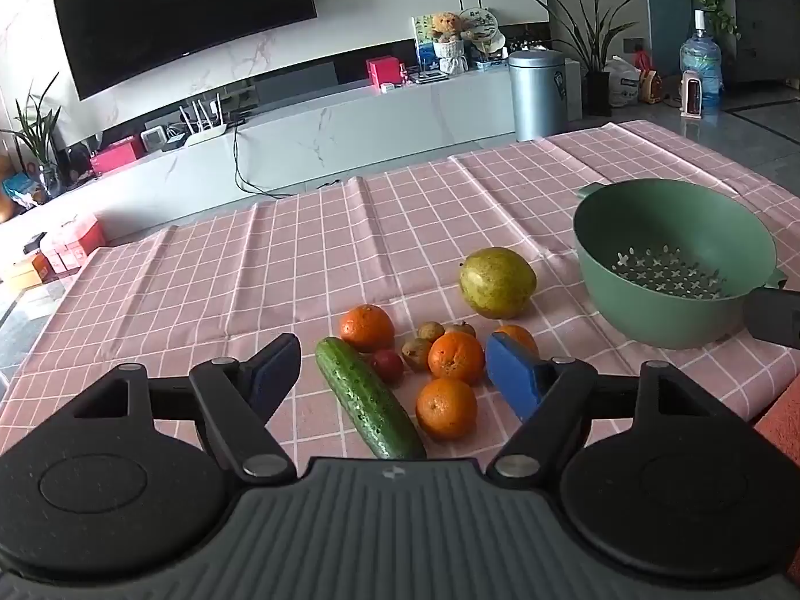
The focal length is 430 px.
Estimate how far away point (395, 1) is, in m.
1.807
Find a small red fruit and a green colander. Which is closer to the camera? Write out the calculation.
Small red fruit: at (385, 362), depth: about 33.9 cm
Green colander: at (673, 258), depth: about 39.3 cm
Comparison: 33.9 < 39.3
Closer: small red fruit
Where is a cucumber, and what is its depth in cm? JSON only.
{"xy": [382, 421], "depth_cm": 27.3}
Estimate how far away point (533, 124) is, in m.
1.742
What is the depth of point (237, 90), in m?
1.873
